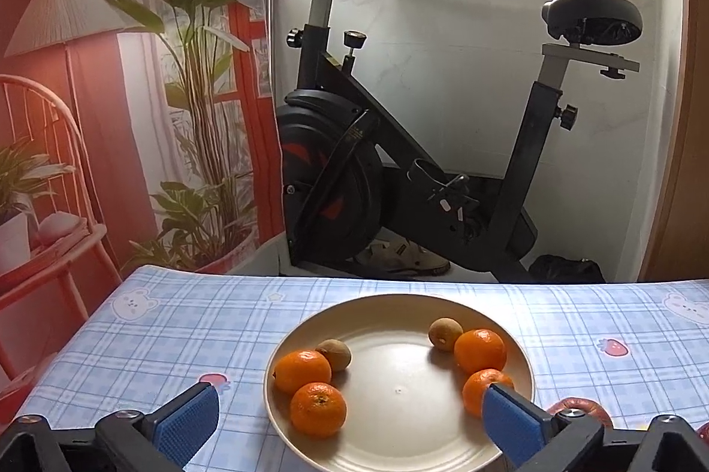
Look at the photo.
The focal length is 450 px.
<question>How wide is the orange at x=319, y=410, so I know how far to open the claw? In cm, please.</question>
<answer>3.7 cm.</answer>
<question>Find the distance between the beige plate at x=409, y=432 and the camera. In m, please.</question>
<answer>0.298 m.</answer>
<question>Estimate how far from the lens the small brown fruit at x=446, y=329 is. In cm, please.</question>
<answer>35.3 cm.</answer>
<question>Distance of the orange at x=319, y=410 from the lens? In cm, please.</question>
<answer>28.4 cm.</answer>
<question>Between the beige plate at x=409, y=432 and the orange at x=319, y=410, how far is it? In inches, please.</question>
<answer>2.6 in.</answer>
